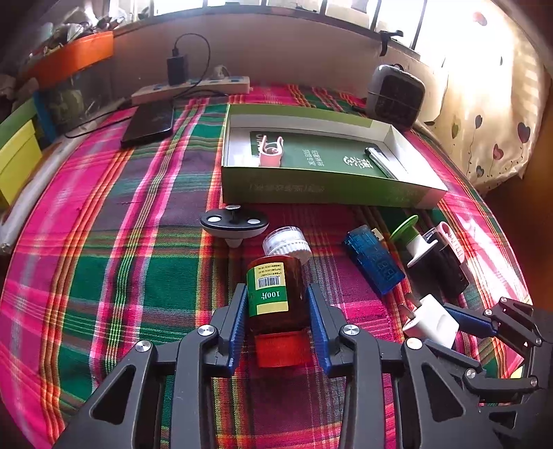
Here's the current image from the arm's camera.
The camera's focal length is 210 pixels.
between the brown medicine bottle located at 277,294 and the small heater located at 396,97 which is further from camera small heater
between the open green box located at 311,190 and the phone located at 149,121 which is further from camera phone
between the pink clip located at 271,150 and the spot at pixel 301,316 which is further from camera pink clip located at 271,150
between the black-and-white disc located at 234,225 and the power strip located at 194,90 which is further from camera power strip
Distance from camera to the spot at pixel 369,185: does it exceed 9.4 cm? Yes.
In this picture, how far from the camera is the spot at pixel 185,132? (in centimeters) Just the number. 23
